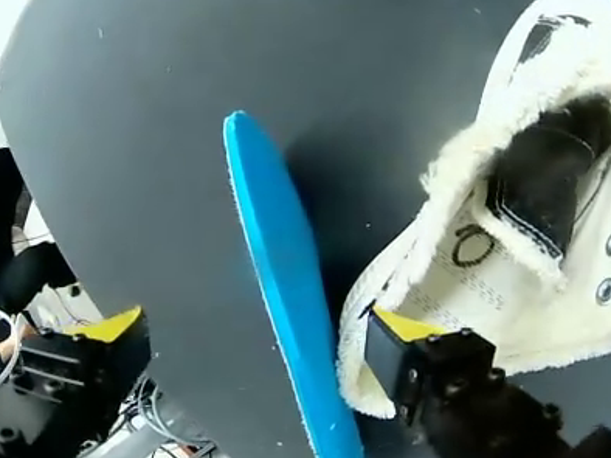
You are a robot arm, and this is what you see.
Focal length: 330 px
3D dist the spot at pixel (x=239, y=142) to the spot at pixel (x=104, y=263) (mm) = 201
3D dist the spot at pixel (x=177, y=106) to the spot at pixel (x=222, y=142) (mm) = 48
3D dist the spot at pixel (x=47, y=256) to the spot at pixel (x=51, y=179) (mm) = 761
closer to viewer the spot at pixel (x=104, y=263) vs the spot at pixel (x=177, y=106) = spot at pixel (x=177, y=106)
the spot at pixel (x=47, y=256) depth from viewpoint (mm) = 781
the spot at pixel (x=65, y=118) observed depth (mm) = 246
